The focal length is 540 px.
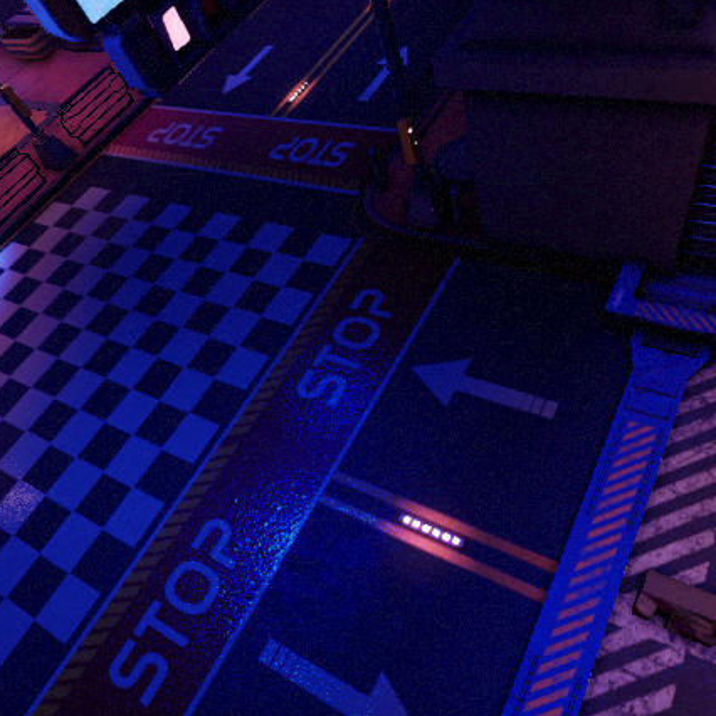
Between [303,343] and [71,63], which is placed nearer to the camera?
[303,343]

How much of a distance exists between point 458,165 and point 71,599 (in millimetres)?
12302

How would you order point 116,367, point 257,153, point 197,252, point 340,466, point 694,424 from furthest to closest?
point 257,153 → point 197,252 → point 116,367 → point 340,466 → point 694,424

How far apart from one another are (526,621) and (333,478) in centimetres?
411

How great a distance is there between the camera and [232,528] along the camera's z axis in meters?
9.75

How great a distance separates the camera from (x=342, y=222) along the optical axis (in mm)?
13988

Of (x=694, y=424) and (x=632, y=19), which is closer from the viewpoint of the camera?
(x=632, y=19)

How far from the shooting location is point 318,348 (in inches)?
461

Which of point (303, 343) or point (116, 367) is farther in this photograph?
point (116, 367)

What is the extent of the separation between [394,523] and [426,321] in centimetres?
435

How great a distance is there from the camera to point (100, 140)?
790 inches

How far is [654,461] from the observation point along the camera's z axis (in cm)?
795

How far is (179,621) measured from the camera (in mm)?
9020

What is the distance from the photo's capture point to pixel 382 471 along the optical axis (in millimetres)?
9480

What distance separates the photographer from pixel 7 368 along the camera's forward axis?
14.5m

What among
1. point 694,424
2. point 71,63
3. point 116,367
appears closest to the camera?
point 694,424

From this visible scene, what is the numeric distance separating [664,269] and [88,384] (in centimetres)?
1265

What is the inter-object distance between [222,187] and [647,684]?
15.6 meters

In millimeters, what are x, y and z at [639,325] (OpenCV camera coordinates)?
(5120, -579, 9321)

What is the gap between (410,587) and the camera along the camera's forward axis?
809 centimetres

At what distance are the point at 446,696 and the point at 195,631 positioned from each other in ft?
14.1

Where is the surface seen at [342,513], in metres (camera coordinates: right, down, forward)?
(-0.25, 2.74, 9.24)

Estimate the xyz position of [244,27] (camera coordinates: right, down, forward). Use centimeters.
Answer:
(-413, -1247, 2274)
